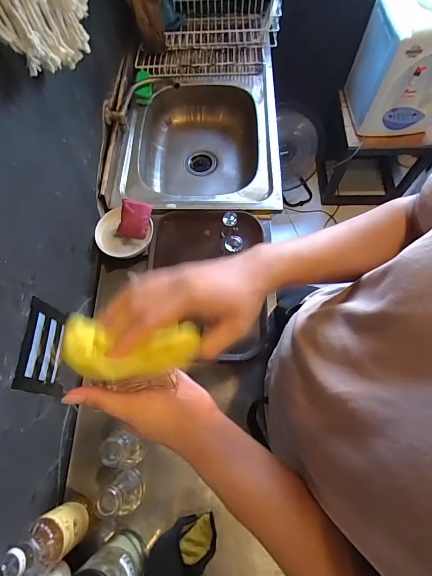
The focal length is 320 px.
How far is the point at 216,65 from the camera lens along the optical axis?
1013 mm

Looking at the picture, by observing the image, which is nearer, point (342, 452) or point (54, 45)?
point (342, 452)

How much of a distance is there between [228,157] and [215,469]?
98.6 cm

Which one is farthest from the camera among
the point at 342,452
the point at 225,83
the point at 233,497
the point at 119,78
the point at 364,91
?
the point at 364,91

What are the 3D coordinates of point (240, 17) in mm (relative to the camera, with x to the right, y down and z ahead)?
(83, -986, 1113)

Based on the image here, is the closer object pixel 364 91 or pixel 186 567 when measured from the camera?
pixel 186 567

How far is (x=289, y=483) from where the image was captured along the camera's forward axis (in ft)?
1.077

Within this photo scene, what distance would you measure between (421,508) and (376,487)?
34mm

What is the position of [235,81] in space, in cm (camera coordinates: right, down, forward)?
(5.9, -70.7, 105.4)

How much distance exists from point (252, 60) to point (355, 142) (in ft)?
1.844

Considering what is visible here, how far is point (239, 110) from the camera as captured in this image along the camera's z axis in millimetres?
1072

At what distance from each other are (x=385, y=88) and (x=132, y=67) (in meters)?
0.902

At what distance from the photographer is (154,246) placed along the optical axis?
837 mm

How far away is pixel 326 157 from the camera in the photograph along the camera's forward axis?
1.724 meters

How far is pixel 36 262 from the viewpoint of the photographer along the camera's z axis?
555mm

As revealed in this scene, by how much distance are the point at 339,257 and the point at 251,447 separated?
225 millimetres

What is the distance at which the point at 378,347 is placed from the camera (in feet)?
0.878

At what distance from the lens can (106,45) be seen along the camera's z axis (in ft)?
2.825

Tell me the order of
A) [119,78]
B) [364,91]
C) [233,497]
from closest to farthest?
[233,497] → [119,78] → [364,91]

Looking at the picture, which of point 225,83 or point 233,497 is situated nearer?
point 233,497

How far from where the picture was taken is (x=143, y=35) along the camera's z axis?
100.9cm

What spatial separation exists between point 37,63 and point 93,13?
1.796 ft

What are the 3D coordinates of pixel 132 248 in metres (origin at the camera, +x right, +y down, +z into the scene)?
(-0.214, -0.104, 0.800)
